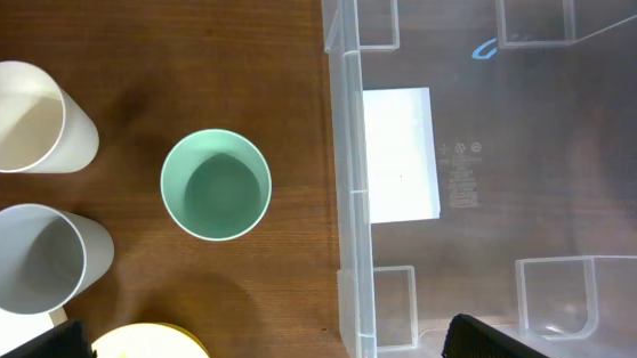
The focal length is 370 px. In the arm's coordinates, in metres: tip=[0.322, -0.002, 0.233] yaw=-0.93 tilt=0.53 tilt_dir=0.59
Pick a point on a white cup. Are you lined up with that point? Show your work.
White cup: at (24, 129)
Where the gripper would land: (262, 262)
Offset right in the image ≈ -0.203 m
Offset up in the image ≈ 0.113 m
Image right, in the arm's axes = (cos(yaw), sin(yaw)) = (cos(-0.93), sin(-0.93)) = (0.598, -0.802)
Image up, in the arm's axes = (-sin(yaw), cos(yaw)) = (0.802, 0.598)
Move = offset right × image right + offset up × image up = -0.203 × (0.598, -0.802) + 0.113 × (0.802, 0.598) = (-0.031, 0.230) m
Target = tip + move = (0.322, -0.002) + (-0.031, 0.230) = (0.291, 0.228) m
Length of the move = √((-0.031)² + 0.230²) = 0.232 m
Lined up (within 0.02 m)? 0.232 ≥ 0.02, so no
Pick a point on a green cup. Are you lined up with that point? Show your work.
Green cup: at (215, 176)
Where the gripper would land: (262, 262)
Offset right in the image ≈ -0.043 m
Offset up in the image ≈ 0.077 m
Image right, in the arm's axes = (cos(yaw), sin(yaw)) = (cos(-0.93), sin(-0.93)) = (0.598, -0.802)
Image up, in the arm's axes = (-sin(yaw), cos(yaw)) = (0.802, 0.598)
Move = offset right × image right + offset up × image up = -0.043 × (0.598, -0.802) + 0.077 × (0.802, 0.598) = (0.036, 0.081) m
Target = tip + move = (0.322, -0.002) + (0.036, 0.081) = (0.358, 0.079) m
Length of the move = √(0.036² + 0.081²) = 0.089 m
Lined up (within 0.02 m)? 0.089 ≥ 0.02, so no
